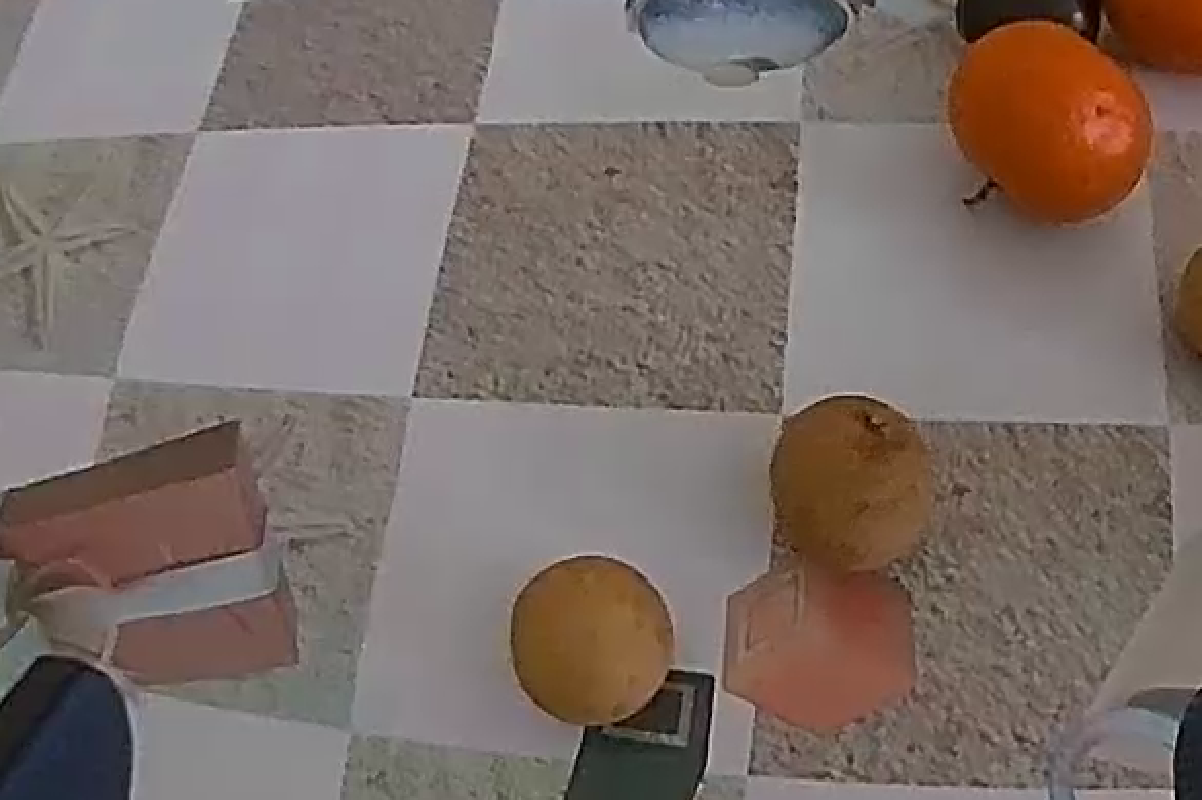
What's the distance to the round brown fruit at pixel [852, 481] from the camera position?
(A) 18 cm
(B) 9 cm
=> (A) 18 cm
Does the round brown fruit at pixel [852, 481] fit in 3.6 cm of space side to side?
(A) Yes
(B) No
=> (A) Yes
